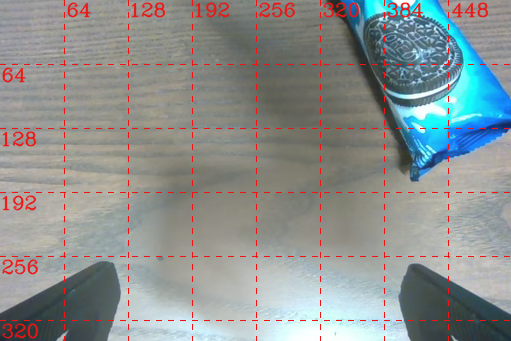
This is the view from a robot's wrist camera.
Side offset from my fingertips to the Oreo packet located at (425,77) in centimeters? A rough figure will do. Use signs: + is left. -7
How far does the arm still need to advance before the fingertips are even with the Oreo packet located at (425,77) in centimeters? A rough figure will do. 6
